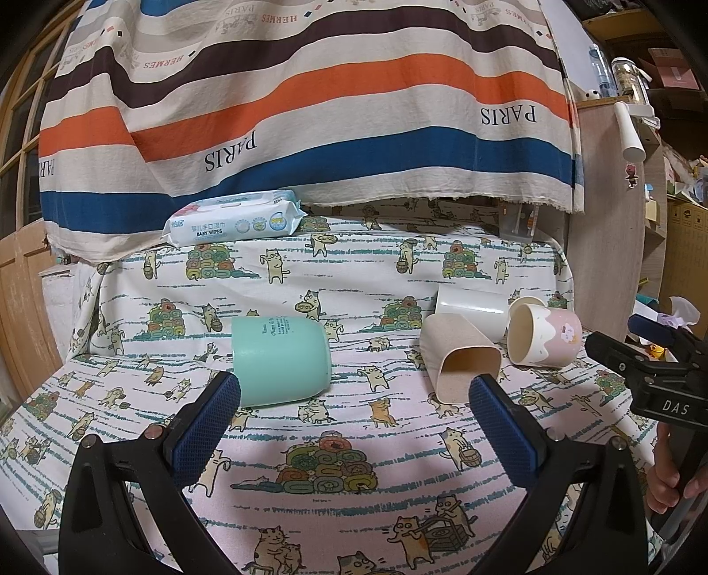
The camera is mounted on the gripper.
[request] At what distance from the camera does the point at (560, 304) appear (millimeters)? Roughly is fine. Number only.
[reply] 494
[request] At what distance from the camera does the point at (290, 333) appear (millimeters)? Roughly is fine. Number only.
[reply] 239
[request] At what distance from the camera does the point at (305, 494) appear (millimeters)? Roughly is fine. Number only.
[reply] 157
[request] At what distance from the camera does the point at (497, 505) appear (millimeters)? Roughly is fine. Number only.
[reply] 132
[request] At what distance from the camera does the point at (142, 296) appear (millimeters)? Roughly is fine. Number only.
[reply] 344
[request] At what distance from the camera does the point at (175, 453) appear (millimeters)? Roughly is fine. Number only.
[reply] 56
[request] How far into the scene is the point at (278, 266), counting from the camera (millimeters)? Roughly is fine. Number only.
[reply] 375
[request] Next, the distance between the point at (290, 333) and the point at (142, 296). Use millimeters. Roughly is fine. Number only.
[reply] 305
